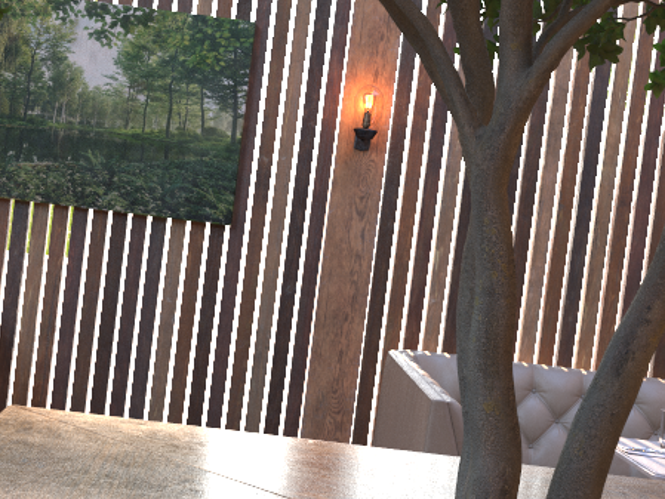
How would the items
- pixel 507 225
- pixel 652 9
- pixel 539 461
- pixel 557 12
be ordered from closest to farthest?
pixel 507 225 < pixel 557 12 < pixel 652 9 < pixel 539 461

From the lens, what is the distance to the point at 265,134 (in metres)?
6.40

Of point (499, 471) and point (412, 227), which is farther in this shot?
point (412, 227)

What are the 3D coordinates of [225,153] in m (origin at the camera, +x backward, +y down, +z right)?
(-6.33, -0.47, -0.52)

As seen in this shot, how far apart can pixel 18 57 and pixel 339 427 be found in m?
2.39

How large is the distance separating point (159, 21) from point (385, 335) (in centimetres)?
189

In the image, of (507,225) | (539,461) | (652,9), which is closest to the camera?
(507,225)

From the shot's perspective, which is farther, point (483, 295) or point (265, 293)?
point (265, 293)

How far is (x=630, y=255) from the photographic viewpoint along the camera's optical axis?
6552 millimetres

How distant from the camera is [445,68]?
183 centimetres

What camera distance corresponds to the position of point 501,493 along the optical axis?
1870mm

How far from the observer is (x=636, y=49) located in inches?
257

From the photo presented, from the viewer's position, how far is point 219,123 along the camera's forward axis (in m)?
6.32

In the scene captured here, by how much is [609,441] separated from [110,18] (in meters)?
4.79

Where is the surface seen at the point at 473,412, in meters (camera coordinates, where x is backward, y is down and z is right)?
(-1.88, 0.23, 0.20)

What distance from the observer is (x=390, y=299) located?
6481 mm

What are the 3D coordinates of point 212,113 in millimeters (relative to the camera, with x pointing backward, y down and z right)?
(-6318, -659, -581)

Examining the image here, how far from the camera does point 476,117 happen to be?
1834 mm

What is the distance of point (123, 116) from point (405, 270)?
5.14 feet

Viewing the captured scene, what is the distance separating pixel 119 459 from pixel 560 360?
445 cm

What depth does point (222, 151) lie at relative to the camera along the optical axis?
20.8 ft

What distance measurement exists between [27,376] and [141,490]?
4.39 metres
